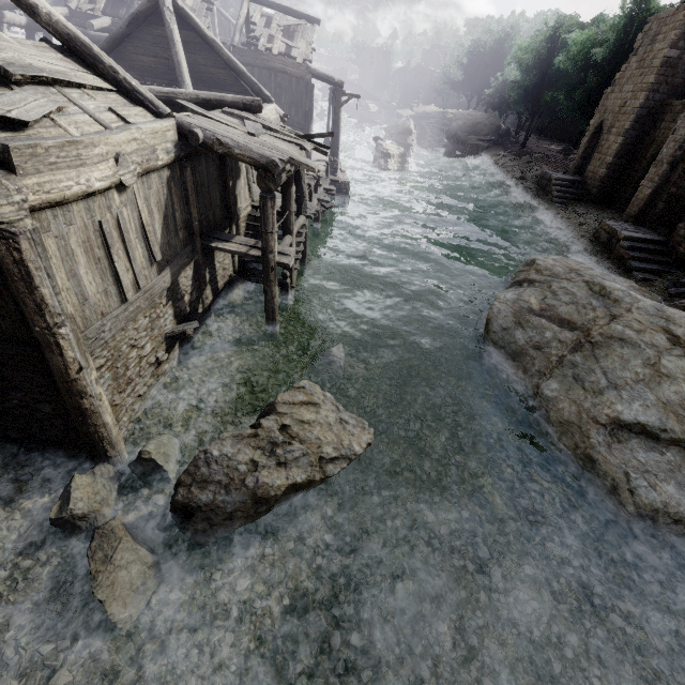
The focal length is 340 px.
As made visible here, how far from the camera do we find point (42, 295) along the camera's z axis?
4938mm

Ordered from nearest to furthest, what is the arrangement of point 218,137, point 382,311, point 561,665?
point 561,665 < point 218,137 < point 382,311

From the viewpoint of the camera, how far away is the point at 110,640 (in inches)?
202

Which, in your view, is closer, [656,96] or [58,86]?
[58,86]

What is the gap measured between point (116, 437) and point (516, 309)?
11.5 metres

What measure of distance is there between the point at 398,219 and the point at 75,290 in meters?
19.9

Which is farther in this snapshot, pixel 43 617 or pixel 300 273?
pixel 300 273

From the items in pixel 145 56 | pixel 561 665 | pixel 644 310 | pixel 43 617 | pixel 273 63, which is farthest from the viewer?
pixel 273 63

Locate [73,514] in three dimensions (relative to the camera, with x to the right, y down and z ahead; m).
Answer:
(-4.57, 2.91, 5.81)

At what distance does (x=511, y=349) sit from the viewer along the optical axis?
1077 cm

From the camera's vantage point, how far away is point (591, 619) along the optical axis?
6.18 meters

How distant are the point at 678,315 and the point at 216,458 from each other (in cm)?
1126

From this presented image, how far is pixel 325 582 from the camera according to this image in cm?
616

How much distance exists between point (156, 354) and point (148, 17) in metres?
14.7

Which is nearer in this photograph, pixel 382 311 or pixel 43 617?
pixel 43 617

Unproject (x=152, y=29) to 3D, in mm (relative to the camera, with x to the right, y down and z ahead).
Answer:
(-7779, -12818, 14023)

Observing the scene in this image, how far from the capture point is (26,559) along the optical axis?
564 cm

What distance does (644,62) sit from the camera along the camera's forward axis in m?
22.4

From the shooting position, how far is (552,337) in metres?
10.0

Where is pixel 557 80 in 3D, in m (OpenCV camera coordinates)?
(22.56, -27.51, 36.00)

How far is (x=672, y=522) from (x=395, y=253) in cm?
1471

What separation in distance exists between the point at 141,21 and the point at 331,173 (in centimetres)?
1158

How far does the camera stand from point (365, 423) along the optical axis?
7531 millimetres
